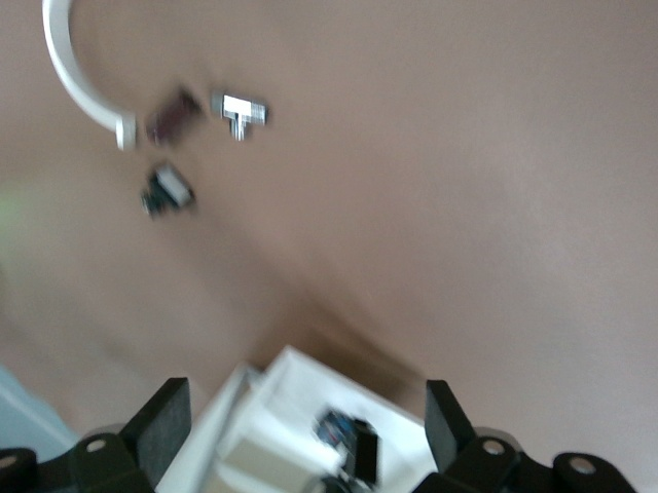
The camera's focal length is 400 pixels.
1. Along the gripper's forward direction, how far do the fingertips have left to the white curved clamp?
28.7 cm
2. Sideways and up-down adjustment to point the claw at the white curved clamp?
left: 22.8 cm, then up: 18.3 cm
